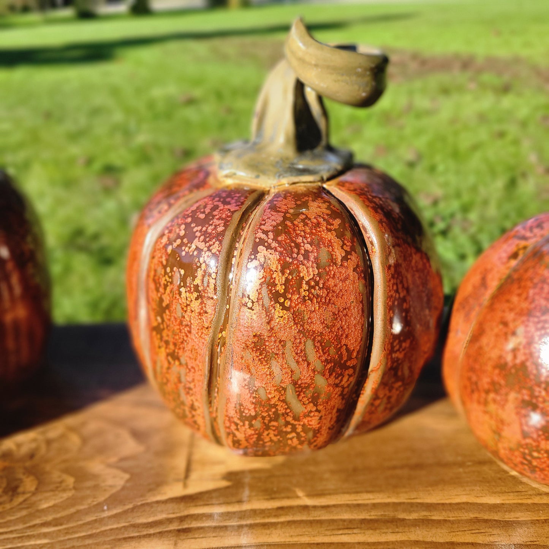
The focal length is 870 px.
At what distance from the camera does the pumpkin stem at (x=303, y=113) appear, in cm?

Approximately 42 cm

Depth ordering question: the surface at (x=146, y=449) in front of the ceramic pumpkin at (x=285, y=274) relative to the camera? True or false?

False

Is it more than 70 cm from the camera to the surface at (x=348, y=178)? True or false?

False

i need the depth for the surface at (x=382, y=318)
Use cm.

Approximately 38 cm

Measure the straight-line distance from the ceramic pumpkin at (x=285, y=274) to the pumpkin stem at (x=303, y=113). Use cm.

Approximately 10 cm

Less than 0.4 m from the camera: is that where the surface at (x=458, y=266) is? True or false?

False

